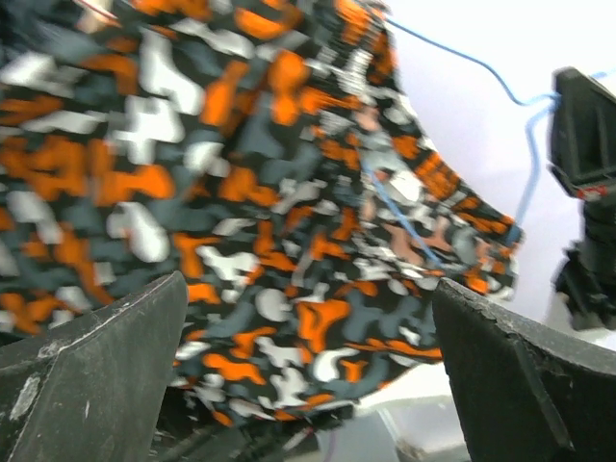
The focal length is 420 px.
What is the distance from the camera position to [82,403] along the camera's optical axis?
83 mm

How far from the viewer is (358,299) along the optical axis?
16.45 inches

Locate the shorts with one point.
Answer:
(201, 173)

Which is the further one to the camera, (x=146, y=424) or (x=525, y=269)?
(x=525, y=269)

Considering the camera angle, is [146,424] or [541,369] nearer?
[541,369]

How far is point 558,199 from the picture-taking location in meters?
0.74

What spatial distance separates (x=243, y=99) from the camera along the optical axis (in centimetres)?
29.2

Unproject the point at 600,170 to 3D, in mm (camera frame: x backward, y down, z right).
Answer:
(-311, -46, 223)

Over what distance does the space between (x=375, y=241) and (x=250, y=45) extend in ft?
0.67

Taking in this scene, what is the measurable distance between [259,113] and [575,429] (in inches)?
10.70

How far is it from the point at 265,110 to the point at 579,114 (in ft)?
0.76

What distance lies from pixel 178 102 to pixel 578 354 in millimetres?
274

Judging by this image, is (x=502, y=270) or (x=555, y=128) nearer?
(x=555, y=128)

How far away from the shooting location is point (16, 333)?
395mm

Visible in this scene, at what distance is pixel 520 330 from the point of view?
92mm

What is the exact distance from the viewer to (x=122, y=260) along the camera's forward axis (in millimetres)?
336

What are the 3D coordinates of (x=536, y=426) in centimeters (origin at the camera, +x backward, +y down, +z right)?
(-7.9, 3.8, 4.4)

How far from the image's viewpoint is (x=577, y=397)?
67mm
